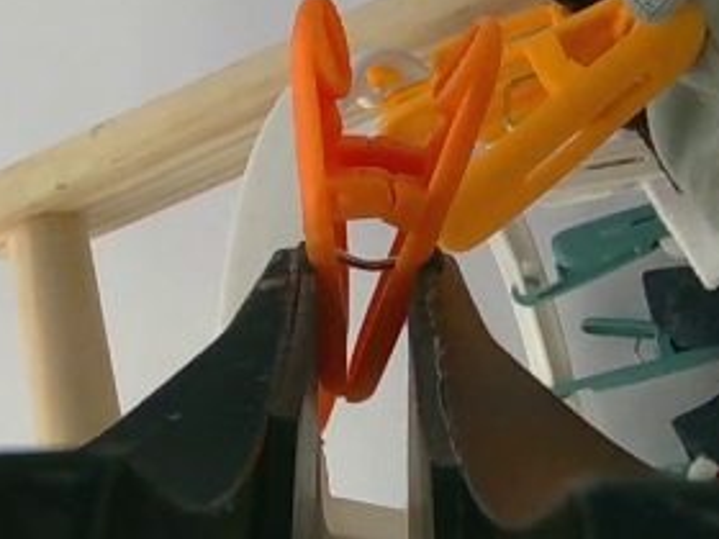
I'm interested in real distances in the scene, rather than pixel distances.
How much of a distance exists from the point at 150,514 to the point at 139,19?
1.492 ft

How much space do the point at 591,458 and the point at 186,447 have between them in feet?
0.103

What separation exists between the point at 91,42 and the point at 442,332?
0.408m

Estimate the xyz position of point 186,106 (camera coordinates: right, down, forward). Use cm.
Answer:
(-5.9, -5.6, 34.0)

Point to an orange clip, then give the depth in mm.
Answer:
(322,139), 135 mm

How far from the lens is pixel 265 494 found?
0.238 feet

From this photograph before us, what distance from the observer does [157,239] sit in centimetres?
47.6

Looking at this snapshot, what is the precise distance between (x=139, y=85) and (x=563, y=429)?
1.377ft

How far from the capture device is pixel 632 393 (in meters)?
0.420

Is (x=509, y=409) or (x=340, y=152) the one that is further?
(x=340, y=152)

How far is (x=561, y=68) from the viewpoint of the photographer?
178 millimetres

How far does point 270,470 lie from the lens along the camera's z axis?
0.078 meters

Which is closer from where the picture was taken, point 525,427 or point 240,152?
point 525,427

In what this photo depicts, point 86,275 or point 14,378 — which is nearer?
point 86,275

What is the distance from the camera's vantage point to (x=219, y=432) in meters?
0.085

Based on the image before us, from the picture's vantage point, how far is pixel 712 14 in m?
0.180

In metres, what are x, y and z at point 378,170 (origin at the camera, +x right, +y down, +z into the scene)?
(0.003, -0.014, 0.137)

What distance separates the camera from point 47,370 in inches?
13.48
